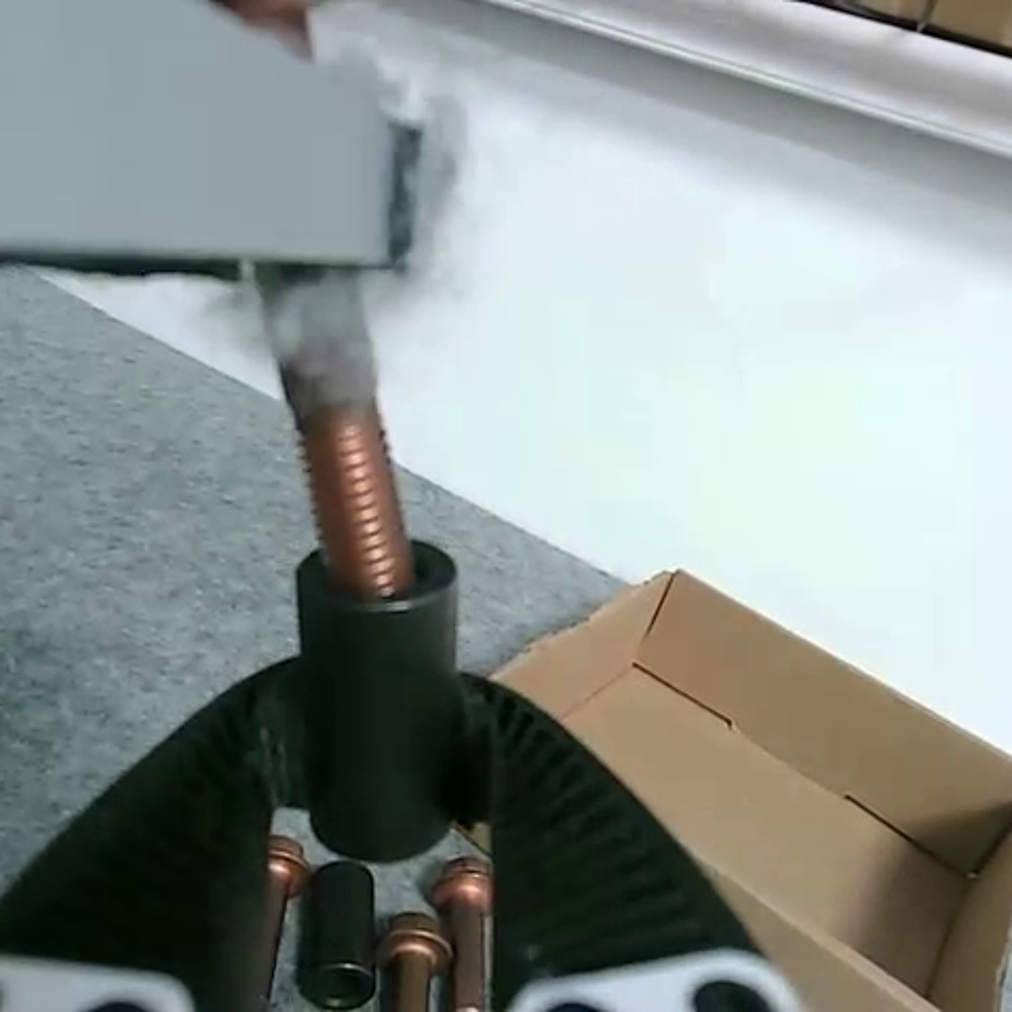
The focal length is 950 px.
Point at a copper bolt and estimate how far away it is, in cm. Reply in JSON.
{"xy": [414, 949], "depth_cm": 24.2}
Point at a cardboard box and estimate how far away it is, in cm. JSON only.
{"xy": [863, 831], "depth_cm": 35.7}
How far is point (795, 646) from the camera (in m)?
0.372
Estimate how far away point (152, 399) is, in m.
0.515
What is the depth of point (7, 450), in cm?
42.5
